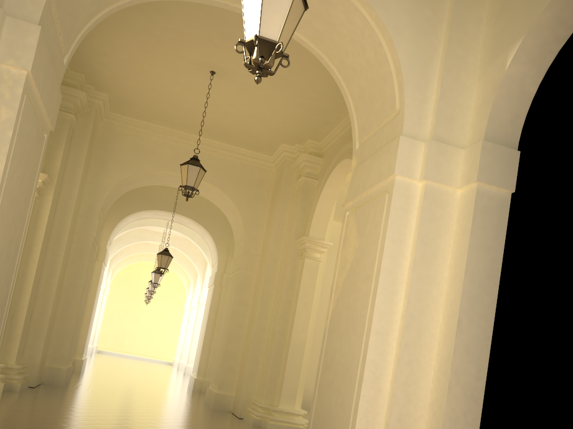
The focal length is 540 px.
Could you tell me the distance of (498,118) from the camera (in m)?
5.77

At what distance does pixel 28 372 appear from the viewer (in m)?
11.1

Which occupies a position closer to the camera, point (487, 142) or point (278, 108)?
point (487, 142)

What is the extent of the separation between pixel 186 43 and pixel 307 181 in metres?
4.21

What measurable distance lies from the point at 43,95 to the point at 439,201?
4.12 m

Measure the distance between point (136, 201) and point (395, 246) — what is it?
1367cm

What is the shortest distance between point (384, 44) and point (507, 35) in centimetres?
124

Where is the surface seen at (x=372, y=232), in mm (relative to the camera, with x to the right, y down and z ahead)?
(940, 206, 6014)

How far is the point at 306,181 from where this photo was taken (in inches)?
506

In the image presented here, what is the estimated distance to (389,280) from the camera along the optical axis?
5.55 meters

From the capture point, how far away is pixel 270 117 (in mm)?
12285

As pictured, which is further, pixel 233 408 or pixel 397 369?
pixel 233 408

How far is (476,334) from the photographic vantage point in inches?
206

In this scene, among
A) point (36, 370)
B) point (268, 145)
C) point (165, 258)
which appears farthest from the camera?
point (165, 258)

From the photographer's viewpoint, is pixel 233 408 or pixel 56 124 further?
pixel 233 408

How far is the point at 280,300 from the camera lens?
1230 centimetres

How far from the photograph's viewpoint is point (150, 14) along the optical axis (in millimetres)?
9414

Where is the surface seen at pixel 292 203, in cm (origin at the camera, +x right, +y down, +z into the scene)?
(14, -24, 1329)

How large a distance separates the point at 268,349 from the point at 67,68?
727 cm

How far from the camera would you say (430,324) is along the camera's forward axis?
5.46 m

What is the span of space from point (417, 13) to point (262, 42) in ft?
9.95

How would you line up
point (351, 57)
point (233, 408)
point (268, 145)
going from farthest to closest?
1. point (268, 145)
2. point (233, 408)
3. point (351, 57)

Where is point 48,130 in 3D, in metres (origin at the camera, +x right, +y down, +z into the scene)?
(-2.64, -0.92, 6.25)
